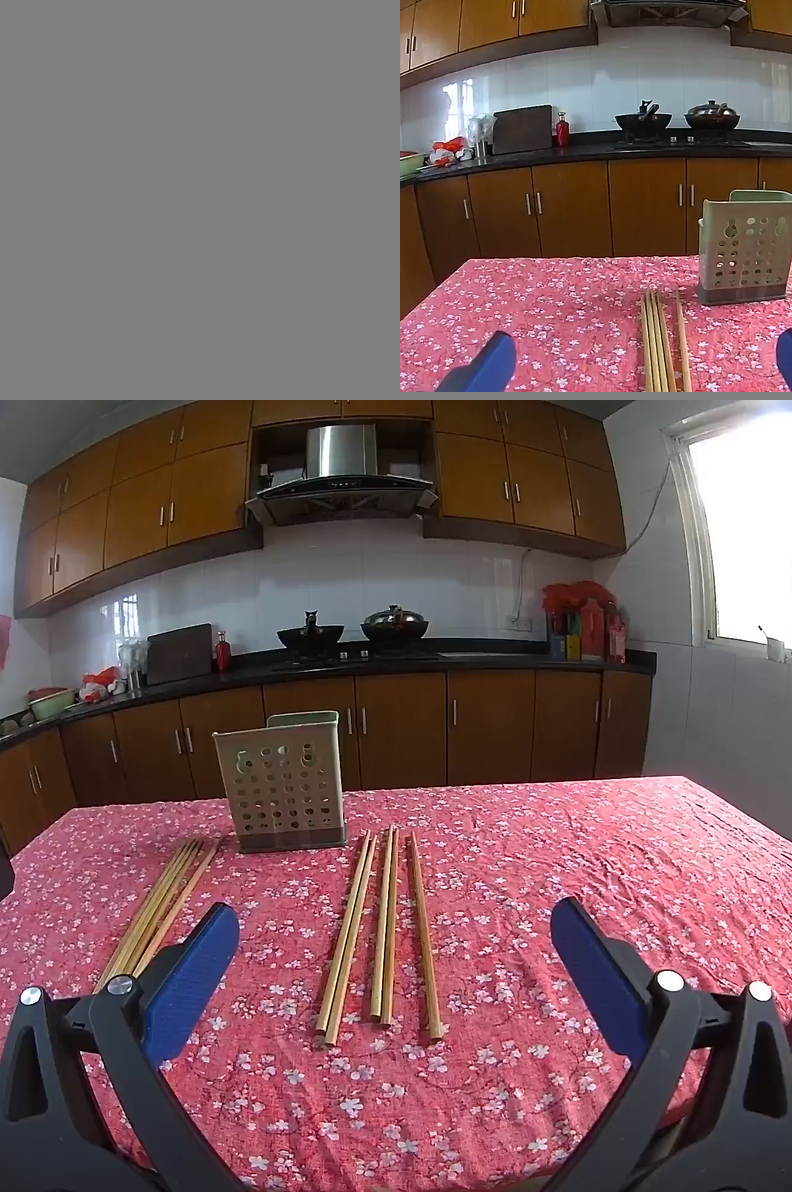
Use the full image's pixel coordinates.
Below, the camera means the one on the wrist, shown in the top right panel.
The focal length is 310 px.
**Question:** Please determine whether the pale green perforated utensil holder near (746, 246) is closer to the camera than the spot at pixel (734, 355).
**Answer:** No

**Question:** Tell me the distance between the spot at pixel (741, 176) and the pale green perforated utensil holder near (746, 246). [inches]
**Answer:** 47.3 in

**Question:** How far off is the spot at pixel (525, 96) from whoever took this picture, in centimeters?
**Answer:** 201.9 cm

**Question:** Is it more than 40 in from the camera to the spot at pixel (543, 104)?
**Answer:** Yes

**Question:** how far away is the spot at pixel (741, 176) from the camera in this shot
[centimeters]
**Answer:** 141.6 cm

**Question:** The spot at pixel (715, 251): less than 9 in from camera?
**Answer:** No

